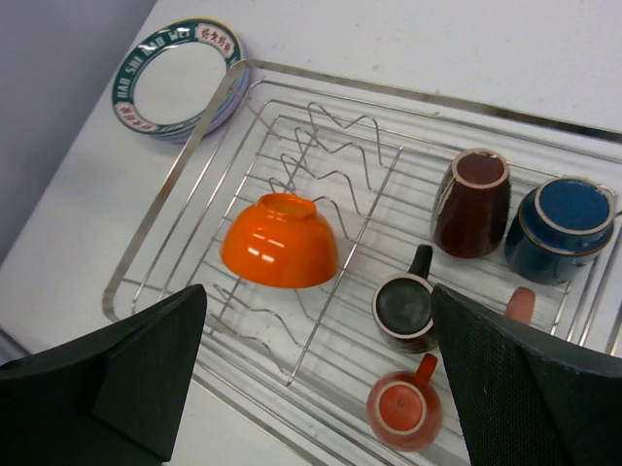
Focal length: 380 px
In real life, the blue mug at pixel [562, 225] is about 9.1 centimetres long.
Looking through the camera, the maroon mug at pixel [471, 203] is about 29.1 centimetres away.
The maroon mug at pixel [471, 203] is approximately 5.7 centimetres in width.
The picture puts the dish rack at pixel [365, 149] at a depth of 45.1 centimetres.
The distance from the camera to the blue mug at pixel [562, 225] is 25.9 centimetres.
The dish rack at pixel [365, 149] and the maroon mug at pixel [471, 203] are 18.9 centimetres apart.
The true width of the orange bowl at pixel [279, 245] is 10.4 centimetres.
